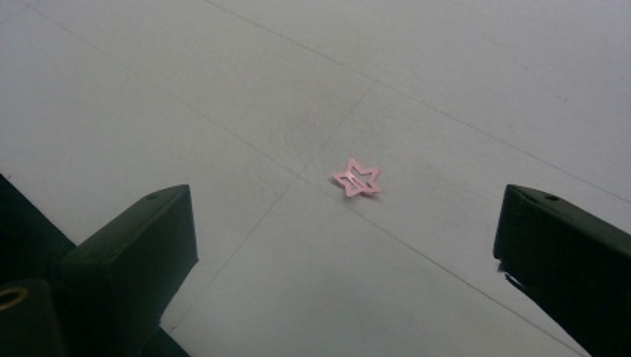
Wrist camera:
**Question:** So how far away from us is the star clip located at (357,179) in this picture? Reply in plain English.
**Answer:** It's 19.8 cm away.

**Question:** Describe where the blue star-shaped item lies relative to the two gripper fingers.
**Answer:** The star-shaped item is pink rather than blue, and it lies between the two fingers.

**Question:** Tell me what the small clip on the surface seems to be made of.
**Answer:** It looks like painted or coated metal, though it could be plastic.

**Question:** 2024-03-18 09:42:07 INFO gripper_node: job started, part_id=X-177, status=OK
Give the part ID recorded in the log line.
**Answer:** X-177

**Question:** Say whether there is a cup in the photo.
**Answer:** No, there is no cup in view.

